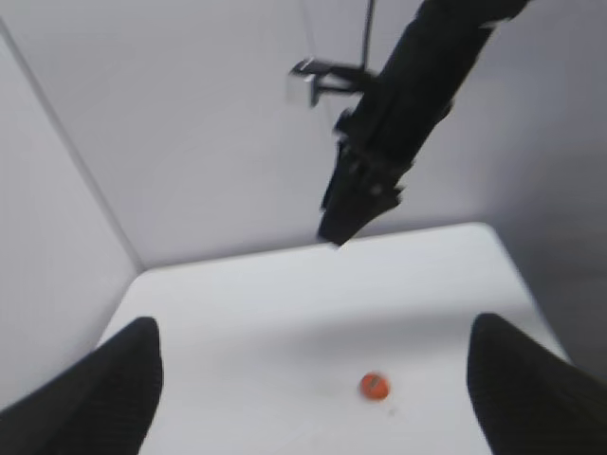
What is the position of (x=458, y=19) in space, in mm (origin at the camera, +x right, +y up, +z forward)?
(104, 129, 316)

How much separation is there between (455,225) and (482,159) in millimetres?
102

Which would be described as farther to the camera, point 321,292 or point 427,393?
point 321,292

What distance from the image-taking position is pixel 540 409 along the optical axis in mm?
81

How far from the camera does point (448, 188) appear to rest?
2.205 ft

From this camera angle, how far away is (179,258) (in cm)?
80.8

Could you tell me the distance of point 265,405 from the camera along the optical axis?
504 millimetres

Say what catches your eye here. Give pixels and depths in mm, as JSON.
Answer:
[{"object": "cap", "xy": [375, 385], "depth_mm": 489}]

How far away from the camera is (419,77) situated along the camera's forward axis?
33.4 centimetres

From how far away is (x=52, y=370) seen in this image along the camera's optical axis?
614mm

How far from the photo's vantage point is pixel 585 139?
0.612 metres

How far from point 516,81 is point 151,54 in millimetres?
465

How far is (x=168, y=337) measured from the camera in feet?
2.076

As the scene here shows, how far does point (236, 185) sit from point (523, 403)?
64.8 cm

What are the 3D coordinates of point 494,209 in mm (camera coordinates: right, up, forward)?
(279, 3, 684)

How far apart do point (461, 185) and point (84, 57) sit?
0.544 meters

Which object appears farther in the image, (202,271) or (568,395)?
(202,271)
